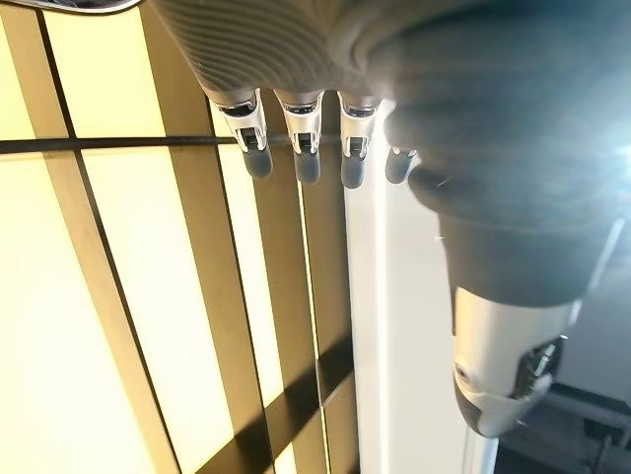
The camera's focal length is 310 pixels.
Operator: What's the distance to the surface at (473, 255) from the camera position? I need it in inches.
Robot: 2.6 in, roughly.
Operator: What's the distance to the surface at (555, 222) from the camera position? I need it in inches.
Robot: 2.2 in, roughly.
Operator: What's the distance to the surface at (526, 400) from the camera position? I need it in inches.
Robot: 3.2 in, roughly.
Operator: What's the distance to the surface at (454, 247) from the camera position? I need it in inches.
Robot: 2.6 in, roughly.
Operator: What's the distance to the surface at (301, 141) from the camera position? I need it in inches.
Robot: 6.1 in, roughly.
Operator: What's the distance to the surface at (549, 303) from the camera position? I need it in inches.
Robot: 2.5 in, roughly.
